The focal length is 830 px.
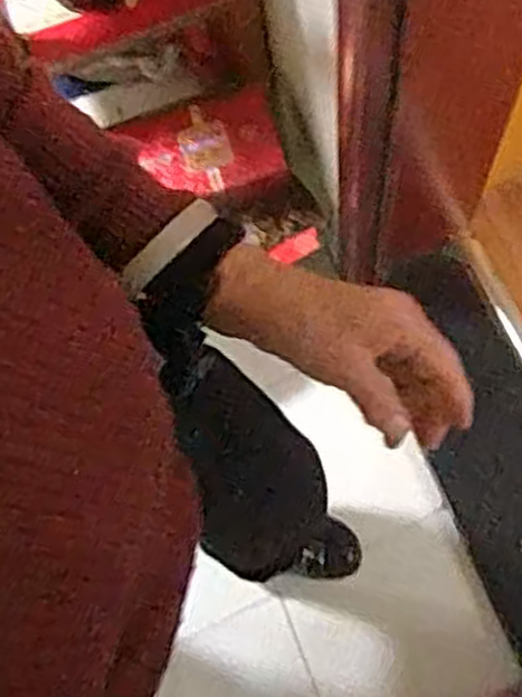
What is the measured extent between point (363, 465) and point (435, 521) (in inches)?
5.66

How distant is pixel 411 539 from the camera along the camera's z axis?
138.6cm

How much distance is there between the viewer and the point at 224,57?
1.211 meters

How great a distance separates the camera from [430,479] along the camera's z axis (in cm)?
140.3

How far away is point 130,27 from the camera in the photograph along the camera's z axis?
1.076 metres

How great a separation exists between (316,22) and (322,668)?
37.34 inches

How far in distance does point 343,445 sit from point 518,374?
1.061 feet

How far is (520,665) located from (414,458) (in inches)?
13.05

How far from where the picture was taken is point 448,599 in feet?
4.402

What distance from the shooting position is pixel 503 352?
1.436 m

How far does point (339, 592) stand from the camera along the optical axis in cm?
135.6

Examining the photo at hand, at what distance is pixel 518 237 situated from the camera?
145.4 centimetres

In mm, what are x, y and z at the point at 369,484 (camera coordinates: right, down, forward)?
(180, 218, 1415)

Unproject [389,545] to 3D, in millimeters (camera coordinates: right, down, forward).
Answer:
(208, 306, 1387)

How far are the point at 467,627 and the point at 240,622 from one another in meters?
0.345

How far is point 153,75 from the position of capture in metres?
1.237

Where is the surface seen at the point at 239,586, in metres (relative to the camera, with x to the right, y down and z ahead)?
(-0.028, 0.354, 1.372)
